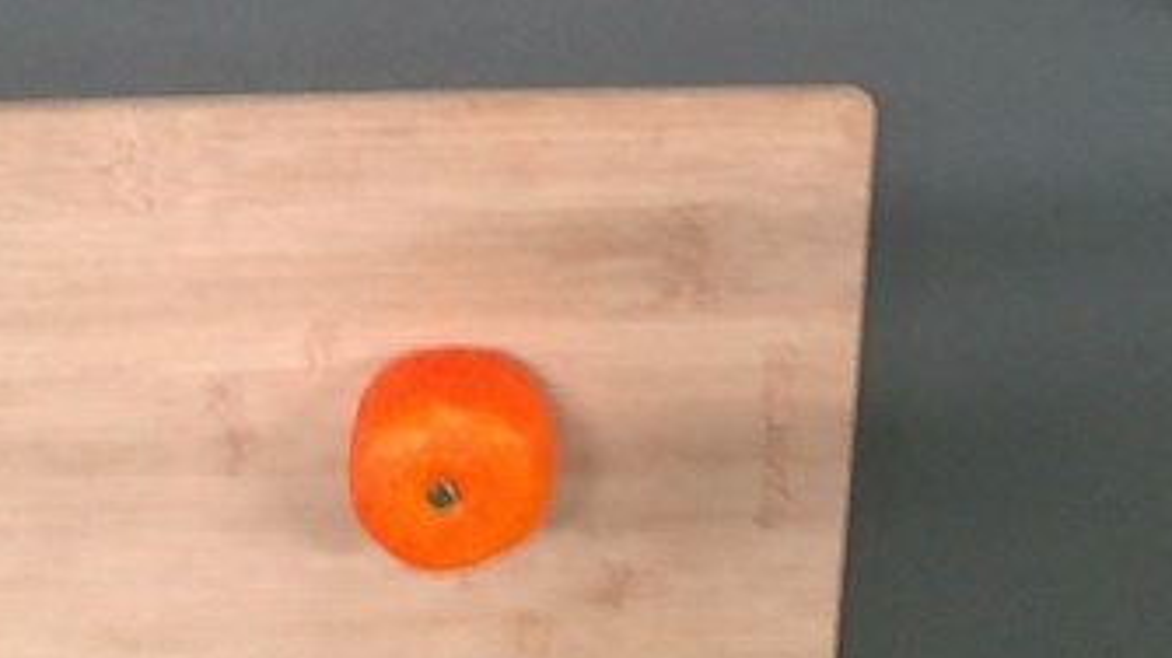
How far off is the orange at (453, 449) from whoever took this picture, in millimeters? 409 mm
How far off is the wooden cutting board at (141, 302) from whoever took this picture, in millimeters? 454 mm
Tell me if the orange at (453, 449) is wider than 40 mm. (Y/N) Y
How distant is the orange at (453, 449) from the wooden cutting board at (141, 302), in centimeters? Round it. 12 cm
